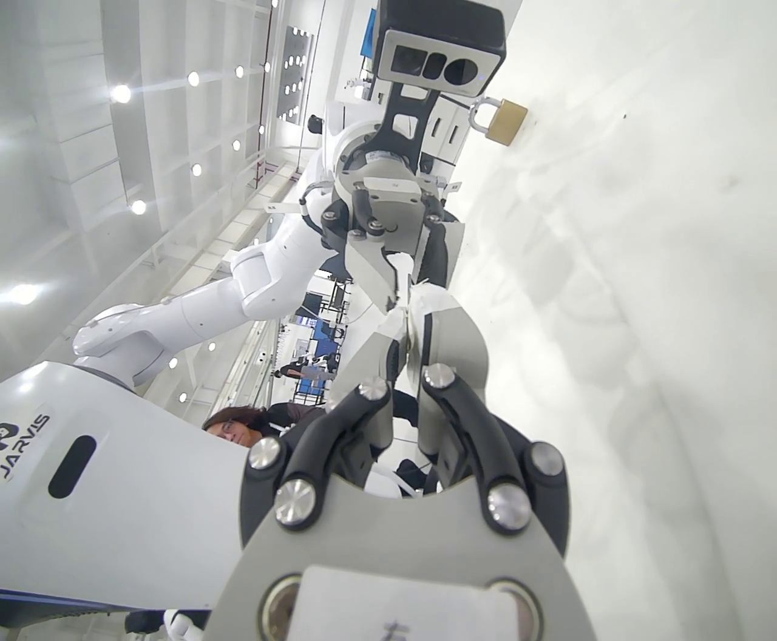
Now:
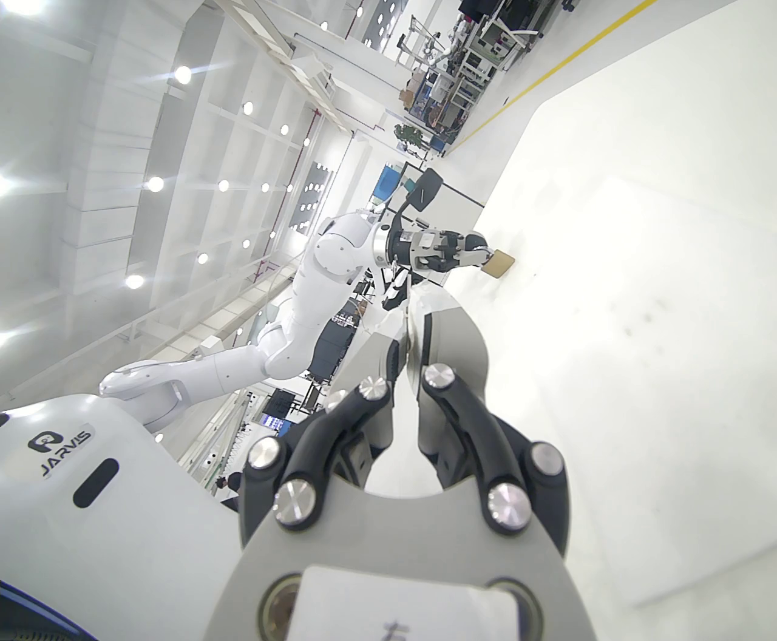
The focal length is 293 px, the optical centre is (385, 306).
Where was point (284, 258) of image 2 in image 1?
[280, 155]
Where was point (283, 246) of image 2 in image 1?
[276, 141]
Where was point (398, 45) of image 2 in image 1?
out of view
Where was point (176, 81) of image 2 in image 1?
out of view
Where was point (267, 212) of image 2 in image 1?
[249, 103]
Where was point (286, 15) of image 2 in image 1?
out of view
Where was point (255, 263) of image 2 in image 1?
[251, 166]
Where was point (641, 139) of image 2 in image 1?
out of view
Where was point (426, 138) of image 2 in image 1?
out of view
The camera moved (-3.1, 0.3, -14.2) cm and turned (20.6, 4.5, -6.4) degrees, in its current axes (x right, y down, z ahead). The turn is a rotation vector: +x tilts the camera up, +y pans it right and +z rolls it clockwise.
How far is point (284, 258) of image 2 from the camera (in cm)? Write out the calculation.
Same point in image 1: (280, 155)
Lens distortion: small
Corrected for the turn = (280, 155) rotated by (-20.6, -4.5, 6.4) degrees = (277, 259)
Disparity in x = 277 - 284 = -7 px, too small to triangulate
Estimated depth ≈ 661.1 cm
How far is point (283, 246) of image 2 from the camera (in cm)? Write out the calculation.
Same point in image 1: (276, 141)
Lens distortion: small
Corrected for the turn = (276, 141) rotated by (-20.6, -4.5, 6.4) degrees = (277, 247)
Disparity in x = 277 - 283 = -6 px, too small to triangulate
Estimated depth ≈ 656.1 cm
